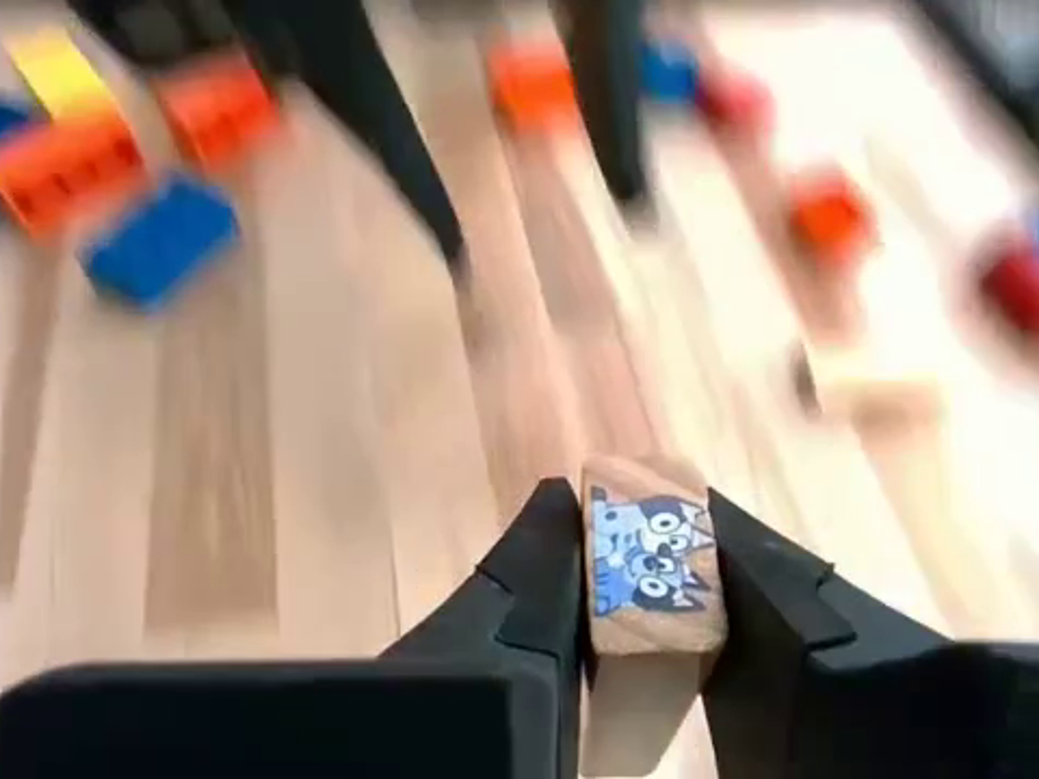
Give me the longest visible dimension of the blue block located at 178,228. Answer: 6.8 cm
